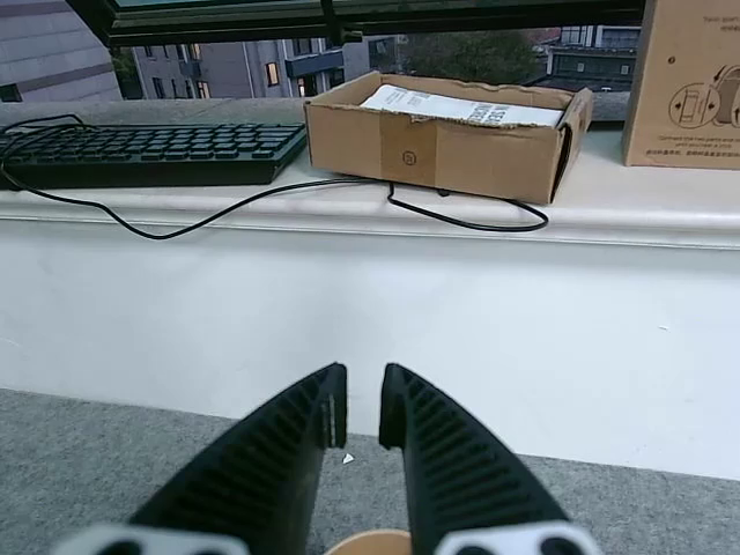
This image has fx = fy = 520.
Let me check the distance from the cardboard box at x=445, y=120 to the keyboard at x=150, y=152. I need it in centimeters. 23.9 cm
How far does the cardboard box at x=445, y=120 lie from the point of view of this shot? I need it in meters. 0.330 m
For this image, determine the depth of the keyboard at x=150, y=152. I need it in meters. 0.415 m
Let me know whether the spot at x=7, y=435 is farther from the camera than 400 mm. yes
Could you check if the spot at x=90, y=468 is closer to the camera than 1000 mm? yes
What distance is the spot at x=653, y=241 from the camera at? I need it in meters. 0.334 m
